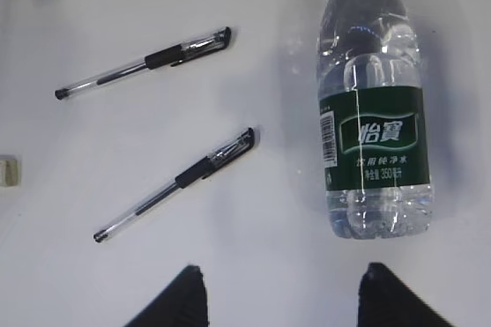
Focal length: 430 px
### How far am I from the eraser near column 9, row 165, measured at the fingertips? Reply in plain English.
Distance from the fingertips to the eraser near column 9, row 165: 328 millimeters.

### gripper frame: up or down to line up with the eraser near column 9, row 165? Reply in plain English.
You'd move down.

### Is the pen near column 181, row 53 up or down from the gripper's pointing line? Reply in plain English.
It's up.

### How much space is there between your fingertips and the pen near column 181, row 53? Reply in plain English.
Distance from the fingertips to the pen near column 181, row 53: 237 millimeters.

